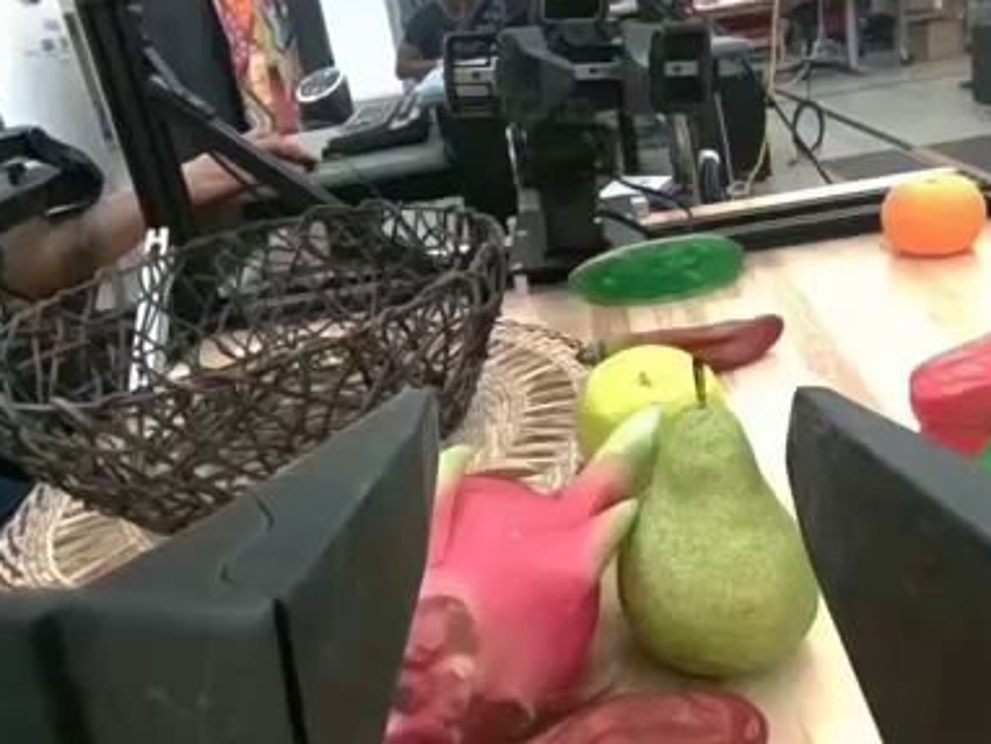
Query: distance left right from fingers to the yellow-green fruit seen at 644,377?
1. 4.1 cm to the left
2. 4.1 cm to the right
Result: 2
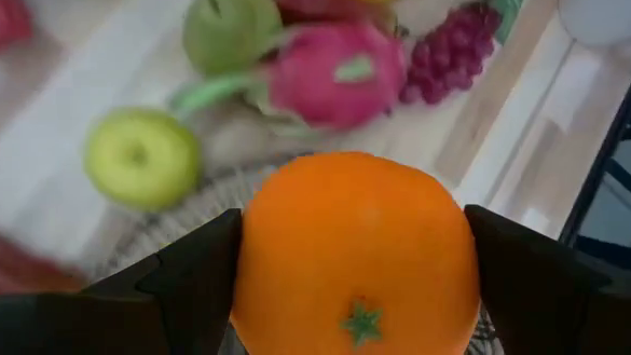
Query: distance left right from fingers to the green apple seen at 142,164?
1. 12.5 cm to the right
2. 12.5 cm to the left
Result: 2
